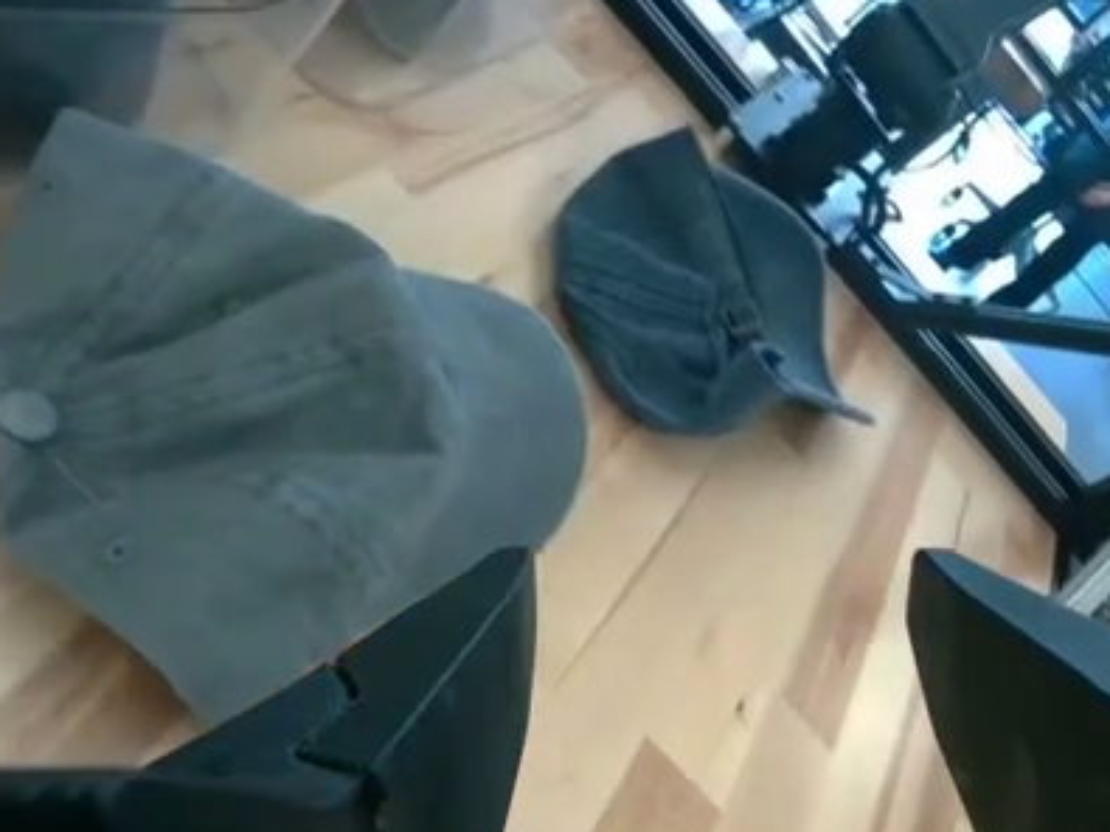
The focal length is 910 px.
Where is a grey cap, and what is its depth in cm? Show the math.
Pixel: (248, 459)
Opposite edges: (150, 662), (350, 225)
Size in the image = √((350 − 150)² + (662 − 225)²) = 481 px
Actual size ≈ 15.4 cm
Distance = focal length × actual size / size in the image = 910 × 15.4 / 481 = 29.1 cm
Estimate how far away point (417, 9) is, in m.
0.475
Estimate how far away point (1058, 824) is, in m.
0.076
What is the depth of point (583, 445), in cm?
40.1
